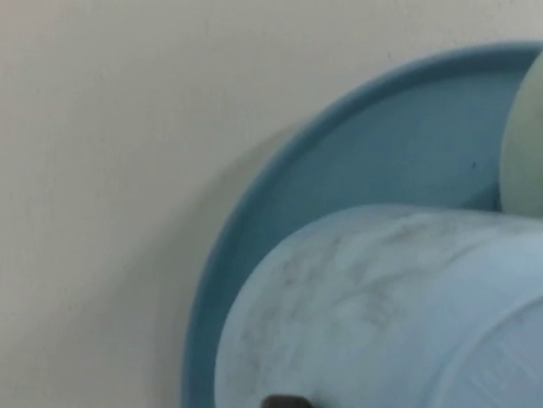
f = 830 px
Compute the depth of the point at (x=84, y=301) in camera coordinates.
9.3 inches or so.
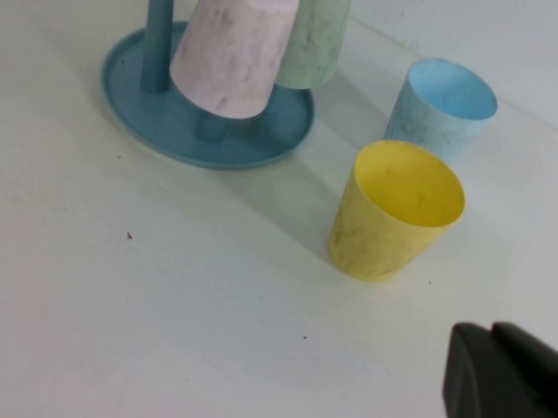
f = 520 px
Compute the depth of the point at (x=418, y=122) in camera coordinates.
16.3 inches or so.
